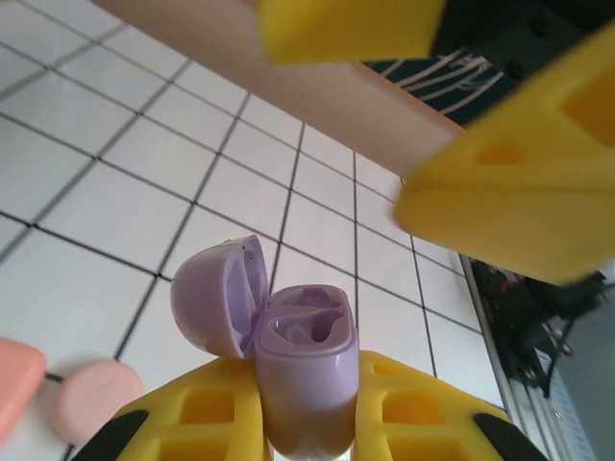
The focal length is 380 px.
est. distance pixel (556, 39) to the purple charging case at (306, 369) (cm): 11.2
the purple charging case at (306, 369) depth (cm): 6.6
more distant of pixel (333, 366) / pixel (442, 27): pixel (442, 27)
proximity winner pixel (85, 155) vs pixel (279, 326): pixel (279, 326)
pixel (402, 263) z distance from camera (cm): 51.0
